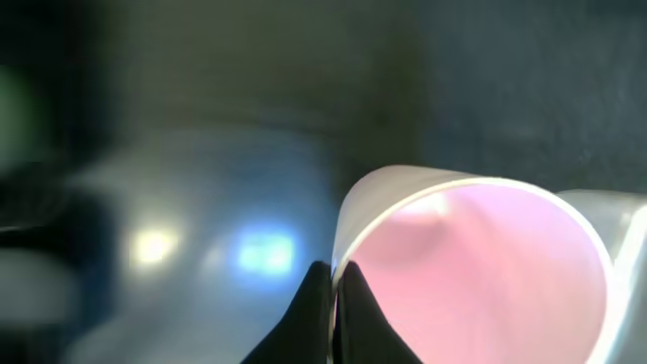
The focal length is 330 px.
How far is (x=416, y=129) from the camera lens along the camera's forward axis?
200mm

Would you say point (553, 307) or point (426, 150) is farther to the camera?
point (426, 150)

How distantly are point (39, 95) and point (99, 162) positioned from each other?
39 millimetres

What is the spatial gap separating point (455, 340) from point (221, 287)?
128 millimetres

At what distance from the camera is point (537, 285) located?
12.4 cm

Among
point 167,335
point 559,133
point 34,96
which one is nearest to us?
point 34,96

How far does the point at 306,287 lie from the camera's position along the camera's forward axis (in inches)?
3.29

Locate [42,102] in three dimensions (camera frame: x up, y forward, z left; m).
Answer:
(0.038, 0.155, 0.130)

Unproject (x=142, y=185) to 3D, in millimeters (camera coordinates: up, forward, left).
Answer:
(-1, 173, 92)

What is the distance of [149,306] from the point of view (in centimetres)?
18.7

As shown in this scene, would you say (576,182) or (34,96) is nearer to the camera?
(34,96)

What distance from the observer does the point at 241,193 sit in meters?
0.185

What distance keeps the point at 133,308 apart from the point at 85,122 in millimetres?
105

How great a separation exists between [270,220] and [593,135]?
0.768 feet

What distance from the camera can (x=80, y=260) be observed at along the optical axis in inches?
6.84

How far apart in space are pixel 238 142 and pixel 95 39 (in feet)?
0.265

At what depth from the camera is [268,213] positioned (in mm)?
191

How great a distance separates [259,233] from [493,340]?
126mm

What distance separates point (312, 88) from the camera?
7.15 inches

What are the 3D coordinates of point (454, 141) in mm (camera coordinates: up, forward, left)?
(27, 207, -88)

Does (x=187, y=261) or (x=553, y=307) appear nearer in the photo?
(x=553, y=307)

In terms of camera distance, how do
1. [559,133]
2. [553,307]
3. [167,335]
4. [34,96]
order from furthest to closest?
[559,133]
[167,335]
[34,96]
[553,307]

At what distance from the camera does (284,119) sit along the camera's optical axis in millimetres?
182
